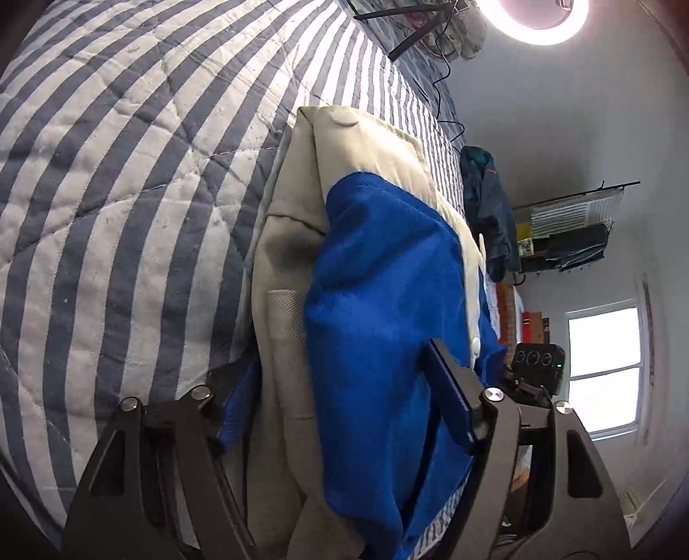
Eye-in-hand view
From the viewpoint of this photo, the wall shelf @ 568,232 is 75.3 inches away.
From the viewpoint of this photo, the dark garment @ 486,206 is 18.4 inches away.
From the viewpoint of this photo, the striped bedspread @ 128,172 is 2.8 inches away.
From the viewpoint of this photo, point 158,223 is 3.2 inches away.
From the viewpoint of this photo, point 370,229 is 4.0 inches away.
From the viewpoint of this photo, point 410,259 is 4.6 inches away.
